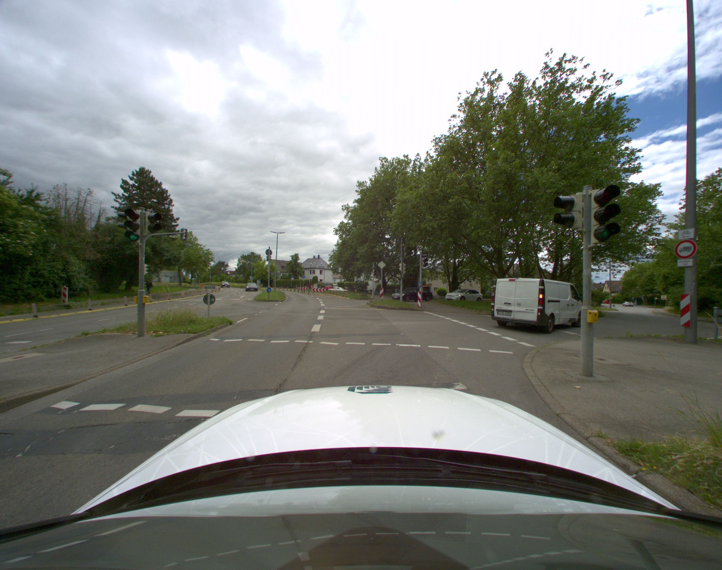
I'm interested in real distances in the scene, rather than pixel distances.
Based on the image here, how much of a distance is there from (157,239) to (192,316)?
89.5 feet

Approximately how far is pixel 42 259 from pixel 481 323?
24393mm

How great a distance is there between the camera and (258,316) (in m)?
13.0

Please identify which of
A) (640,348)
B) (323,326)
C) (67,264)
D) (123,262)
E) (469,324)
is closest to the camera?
(640,348)

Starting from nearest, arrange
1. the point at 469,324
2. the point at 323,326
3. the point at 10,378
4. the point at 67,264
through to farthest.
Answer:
the point at 10,378 < the point at 323,326 < the point at 469,324 < the point at 67,264

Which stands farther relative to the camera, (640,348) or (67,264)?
(67,264)

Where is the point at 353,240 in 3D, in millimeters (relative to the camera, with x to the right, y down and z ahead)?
(-1859, -6541, 41609)

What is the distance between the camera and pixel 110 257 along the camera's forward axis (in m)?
27.0

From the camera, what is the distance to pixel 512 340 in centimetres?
780

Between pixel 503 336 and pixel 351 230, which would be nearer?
pixel 503 336

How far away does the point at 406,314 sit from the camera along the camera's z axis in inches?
534

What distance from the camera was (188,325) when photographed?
8.50m

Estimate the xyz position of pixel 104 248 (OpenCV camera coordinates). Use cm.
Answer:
(-2667, -356, 2752)

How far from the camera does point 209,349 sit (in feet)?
21.3

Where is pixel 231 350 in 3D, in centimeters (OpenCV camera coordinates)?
(-317, 156, 639)

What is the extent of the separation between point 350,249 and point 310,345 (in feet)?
128

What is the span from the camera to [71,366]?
16.5ft

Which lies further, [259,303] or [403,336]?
[259,303]

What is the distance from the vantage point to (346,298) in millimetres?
29259

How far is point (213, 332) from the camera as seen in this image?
8.82m

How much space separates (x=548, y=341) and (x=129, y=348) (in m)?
11.1

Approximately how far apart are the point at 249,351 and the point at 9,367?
4023mm

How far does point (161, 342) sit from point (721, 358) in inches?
519
